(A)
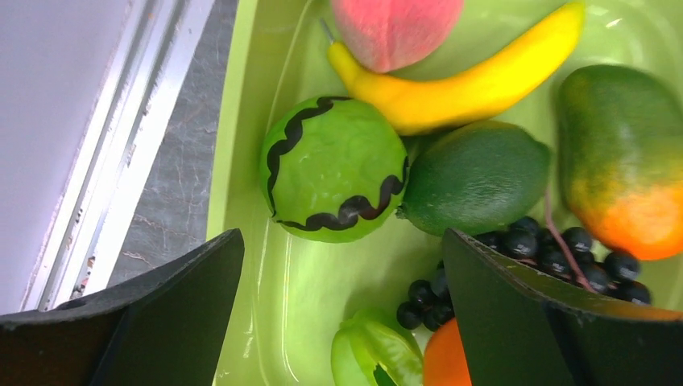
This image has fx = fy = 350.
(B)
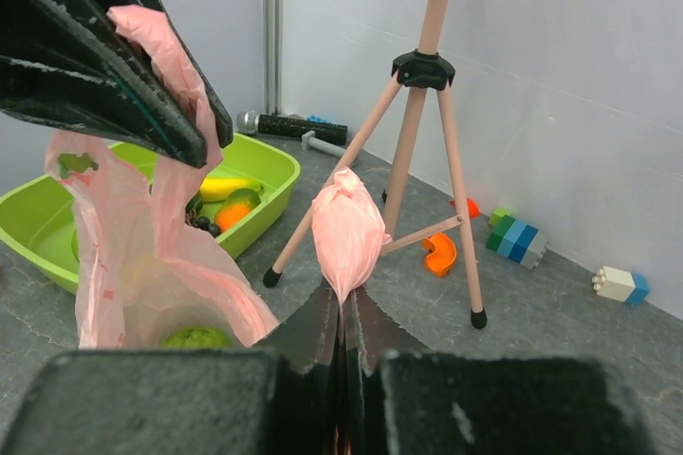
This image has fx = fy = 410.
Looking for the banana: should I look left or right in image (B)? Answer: left
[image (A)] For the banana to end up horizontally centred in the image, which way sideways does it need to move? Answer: left
